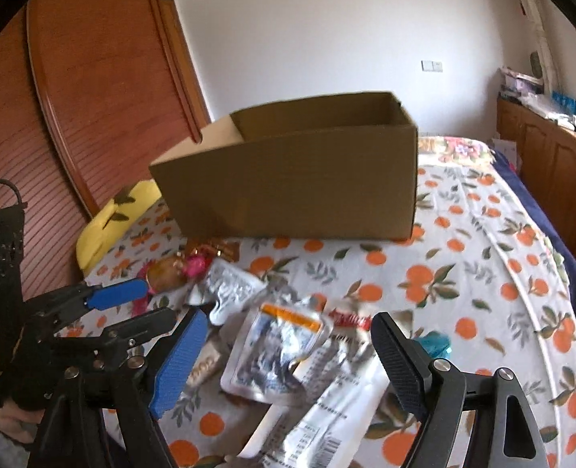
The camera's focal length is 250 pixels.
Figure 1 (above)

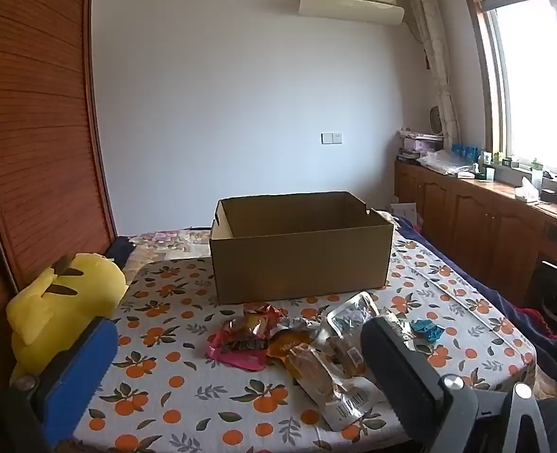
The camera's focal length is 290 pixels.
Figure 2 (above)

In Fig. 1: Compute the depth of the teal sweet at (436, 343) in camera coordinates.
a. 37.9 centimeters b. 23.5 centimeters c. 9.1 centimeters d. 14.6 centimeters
d.
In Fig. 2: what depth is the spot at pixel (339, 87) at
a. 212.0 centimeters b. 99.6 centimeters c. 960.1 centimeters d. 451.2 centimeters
a.
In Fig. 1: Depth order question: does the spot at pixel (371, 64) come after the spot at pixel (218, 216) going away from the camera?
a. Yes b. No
a.
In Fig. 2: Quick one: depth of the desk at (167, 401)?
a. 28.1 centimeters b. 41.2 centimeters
a.
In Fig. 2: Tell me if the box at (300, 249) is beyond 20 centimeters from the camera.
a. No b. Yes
b.
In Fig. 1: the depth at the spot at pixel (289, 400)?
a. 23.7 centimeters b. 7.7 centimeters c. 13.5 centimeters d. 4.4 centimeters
c.
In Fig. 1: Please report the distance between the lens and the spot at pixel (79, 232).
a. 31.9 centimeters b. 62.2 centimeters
b.
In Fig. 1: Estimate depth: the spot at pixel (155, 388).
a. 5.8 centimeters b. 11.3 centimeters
a.
